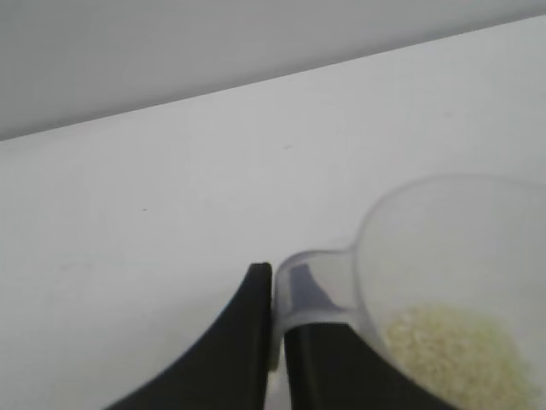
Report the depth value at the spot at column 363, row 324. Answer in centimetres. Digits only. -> 17.5
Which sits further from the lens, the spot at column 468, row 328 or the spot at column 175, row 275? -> spot at column 175, row 275
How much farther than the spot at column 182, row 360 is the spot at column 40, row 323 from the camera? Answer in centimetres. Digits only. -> 11.3
